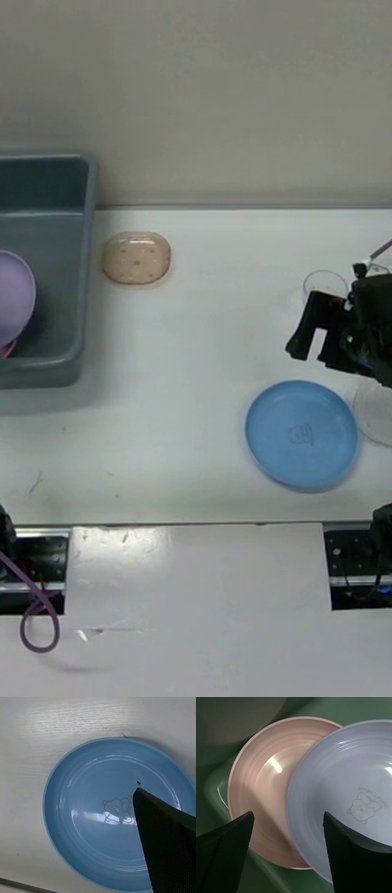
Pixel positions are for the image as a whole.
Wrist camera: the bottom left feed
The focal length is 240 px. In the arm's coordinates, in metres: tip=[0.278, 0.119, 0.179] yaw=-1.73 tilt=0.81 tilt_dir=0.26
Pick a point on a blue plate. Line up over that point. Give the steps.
Blue plate: pixel (117, 811)
Spot straight below the gripper: (120, 759)
Error right in the picture ≈ -0.004 m
Error up in the picture ≈ -0.070 m
Picture right, in the arm's axes = (cos(yaw), sin(yaw)) = (cos(-1.73), sin(-1.73)) = (-0.159, -0.987)
Picture up, in the arm's axes = (-sin(yaw), cos(yaw)) = (0.987, -0.159)
Move = error right * picture right + error up * picture up = -0.004 * (-0.159, -0.987) + (-0.070) * (0.987, -0.159) = (-0.068, 0.015) m
Goal = tip + move = (0.278, 0.119) + (-0.068, 0.015) = (0.210, 0.134) m
Length of the move = sqrt((-0.068)^2 + 0.015^2) = 0.070 m
Lined up already (within 0.02 m)? 0.070 >= 0.02, so no
